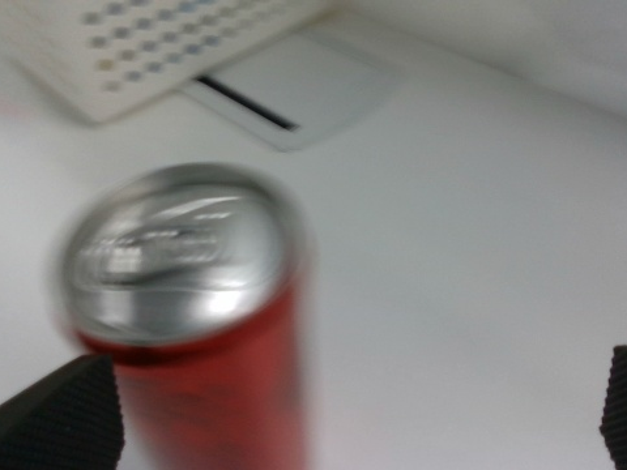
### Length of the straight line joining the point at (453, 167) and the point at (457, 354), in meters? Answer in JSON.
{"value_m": 0.132}

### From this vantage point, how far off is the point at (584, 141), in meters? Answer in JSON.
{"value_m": 0.378}

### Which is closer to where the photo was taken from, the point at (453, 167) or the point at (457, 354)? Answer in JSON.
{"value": "point at (457, 354)"}

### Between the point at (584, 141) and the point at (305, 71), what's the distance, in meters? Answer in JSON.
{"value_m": 0.199}

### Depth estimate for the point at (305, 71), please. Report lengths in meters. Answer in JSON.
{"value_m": 0.433}

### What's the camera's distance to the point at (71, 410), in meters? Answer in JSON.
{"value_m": 0.102}

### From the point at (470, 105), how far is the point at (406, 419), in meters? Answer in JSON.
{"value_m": 0.237}

